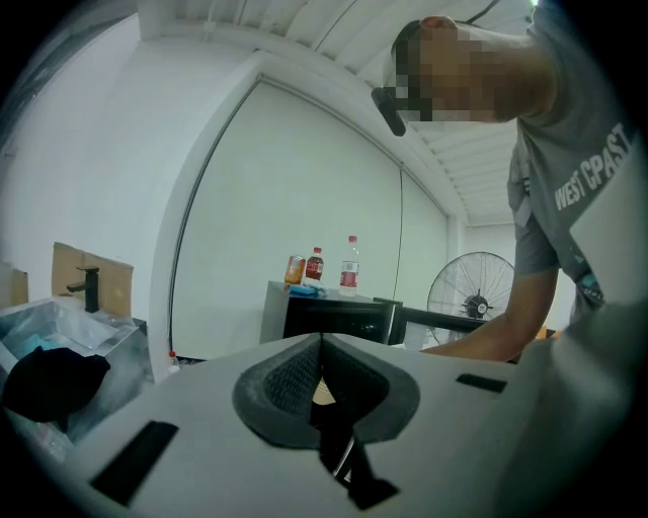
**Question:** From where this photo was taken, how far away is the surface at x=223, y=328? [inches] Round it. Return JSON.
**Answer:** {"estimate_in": 28}

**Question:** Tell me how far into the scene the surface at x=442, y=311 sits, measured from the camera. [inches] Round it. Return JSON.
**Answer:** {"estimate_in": 33}

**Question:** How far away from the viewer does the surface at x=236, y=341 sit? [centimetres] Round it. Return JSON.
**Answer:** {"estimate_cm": 73}

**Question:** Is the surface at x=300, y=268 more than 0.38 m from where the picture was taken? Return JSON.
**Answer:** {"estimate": true}

